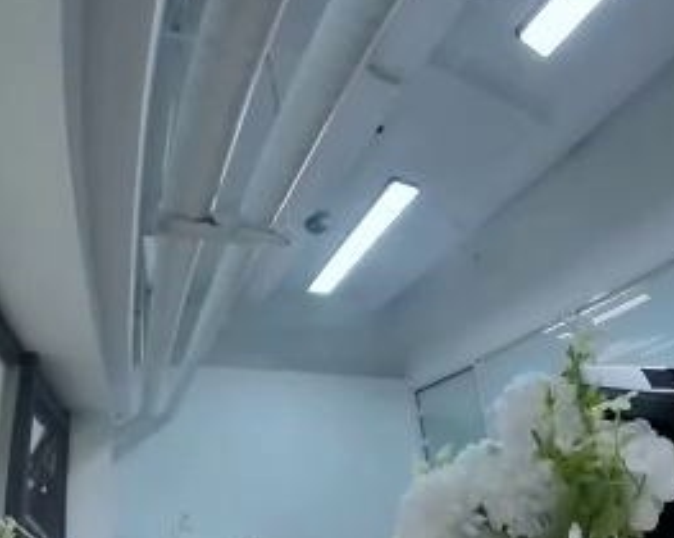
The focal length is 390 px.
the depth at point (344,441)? 3.35 m
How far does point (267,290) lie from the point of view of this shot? 3.47 m
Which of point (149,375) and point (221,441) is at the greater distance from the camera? point (221,441)
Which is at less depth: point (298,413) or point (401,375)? point (298,413)
